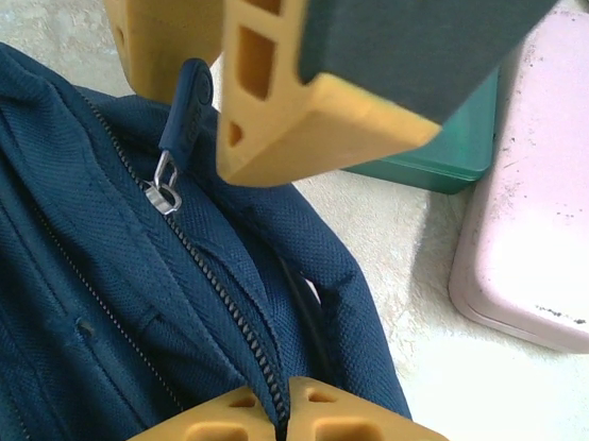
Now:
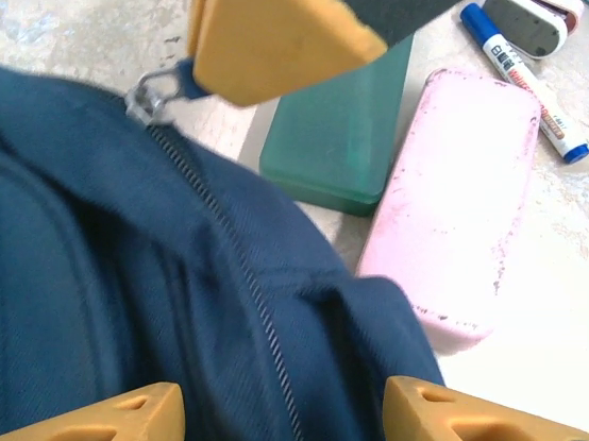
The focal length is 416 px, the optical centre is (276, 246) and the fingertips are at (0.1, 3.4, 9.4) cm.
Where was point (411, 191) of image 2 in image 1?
[526, 166]
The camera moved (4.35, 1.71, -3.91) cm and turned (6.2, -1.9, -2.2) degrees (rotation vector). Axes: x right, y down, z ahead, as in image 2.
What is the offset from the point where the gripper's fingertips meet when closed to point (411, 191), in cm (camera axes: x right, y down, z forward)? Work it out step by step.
In image 1: (526, 166)
Lens distortion: small
Without the rotation = (526, 166) rotated by (-6.2, 1.9, 2.2) degrees = (544, 221)
Shift in x = 544 - 411 = 133 px
Pixels from centre = 544 - 276 = 268 px
Depth = (focal length × move right - pixels from centre × move ahead) / shift = (416 × 4.35 - 268 × (-3.91)) / 133 = (1809.6 - (-1047.88)) / 133 = 2857.48 / 133 = 21.5 cm
Right of the camera = (x - centre x) × depth / focal length = (411 - 276) × 21.5 / 416 = 7.0 cm
Down from the camera = (y - centre y) × depth / focal length = (191 - 246) × 21.5 / 416 = -2.8 cm
From the fingertips = (right, down, depth) - fingertips = (7.0, -2.8, 21.5) - (0.1, 3.4, 9.4) = (6.9, -6.2, 12.1) cm
Would the fingertips close on that exact spot? no
